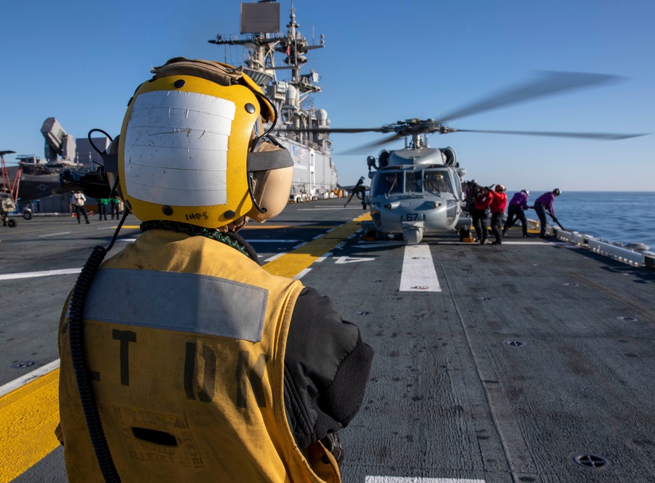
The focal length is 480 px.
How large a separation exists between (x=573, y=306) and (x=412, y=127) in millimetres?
8876

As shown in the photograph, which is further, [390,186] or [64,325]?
[390,186]

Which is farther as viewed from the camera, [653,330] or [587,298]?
[587,298]

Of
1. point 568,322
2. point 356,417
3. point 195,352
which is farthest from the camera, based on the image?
point 568,322

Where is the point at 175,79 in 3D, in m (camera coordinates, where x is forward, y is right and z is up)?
(1.48, -0.46, 0.49)

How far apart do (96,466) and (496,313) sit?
5162 millimetres

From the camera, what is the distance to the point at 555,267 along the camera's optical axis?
899 centimetres

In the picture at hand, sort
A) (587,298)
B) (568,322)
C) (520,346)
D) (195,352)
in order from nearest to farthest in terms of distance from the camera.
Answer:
(195,352)
(520,346)
(568,322)
(587,298)

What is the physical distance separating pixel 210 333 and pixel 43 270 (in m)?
9.58

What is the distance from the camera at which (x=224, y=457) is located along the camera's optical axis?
125cm

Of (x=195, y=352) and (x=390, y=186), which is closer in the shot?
(x=195, y=352)

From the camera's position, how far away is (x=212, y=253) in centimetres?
131

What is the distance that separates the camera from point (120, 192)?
163cm

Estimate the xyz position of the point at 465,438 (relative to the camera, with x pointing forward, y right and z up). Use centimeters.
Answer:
(299, 86, -123)

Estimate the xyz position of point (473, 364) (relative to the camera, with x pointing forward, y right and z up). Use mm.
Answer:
(4185, 1280, -1079)

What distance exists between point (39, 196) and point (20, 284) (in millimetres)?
24528

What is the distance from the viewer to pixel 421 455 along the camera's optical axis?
111 inches

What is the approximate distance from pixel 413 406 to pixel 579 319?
3.12m

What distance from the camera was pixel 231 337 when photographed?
120cm

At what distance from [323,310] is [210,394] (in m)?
0.35

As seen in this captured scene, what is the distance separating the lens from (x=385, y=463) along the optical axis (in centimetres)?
274

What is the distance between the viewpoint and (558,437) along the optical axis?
297 cm

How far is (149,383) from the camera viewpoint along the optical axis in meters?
1.25
